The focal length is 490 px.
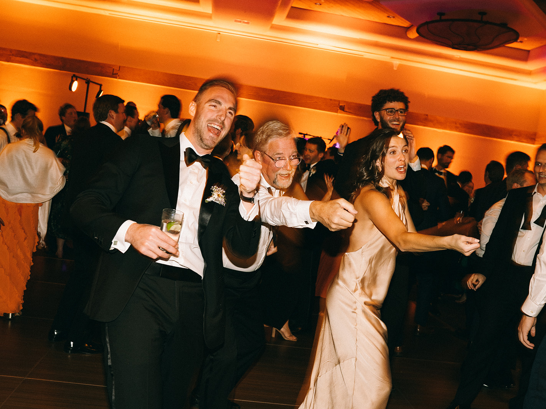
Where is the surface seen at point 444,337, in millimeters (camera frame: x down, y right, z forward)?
(1403, 1812, 5153)

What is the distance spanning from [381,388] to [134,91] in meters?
7.60

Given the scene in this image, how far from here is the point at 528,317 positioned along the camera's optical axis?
2330 millimetres

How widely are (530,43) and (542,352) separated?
7.59 m

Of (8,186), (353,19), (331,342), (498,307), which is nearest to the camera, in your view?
(331,342)

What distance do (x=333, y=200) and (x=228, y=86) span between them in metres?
0.72

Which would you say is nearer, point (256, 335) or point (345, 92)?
point (256, 335)

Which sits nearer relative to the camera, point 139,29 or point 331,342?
point 331,342

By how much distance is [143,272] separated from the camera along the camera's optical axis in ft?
5.82

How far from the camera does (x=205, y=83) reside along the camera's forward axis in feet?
6.97

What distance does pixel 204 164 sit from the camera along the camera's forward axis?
1.98 metres

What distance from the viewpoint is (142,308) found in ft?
5.83

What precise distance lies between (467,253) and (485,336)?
1620 mm

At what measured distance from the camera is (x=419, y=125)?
931 cm

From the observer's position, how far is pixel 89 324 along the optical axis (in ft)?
11.8

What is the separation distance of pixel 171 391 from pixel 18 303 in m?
2.70

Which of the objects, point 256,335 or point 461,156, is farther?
point 461,156

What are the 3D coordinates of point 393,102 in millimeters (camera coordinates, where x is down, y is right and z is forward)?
(-717, 844, 3429)

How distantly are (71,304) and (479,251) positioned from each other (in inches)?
128

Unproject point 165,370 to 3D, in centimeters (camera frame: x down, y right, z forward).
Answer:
(65, -42, 192)

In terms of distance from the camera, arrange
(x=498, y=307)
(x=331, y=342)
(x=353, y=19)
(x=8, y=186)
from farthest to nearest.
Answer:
(x=353, y=19), (x=8, y=186), (x=498, y=307), (x=331, y=342)

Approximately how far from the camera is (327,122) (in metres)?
9.15

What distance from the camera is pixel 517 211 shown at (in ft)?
11.1
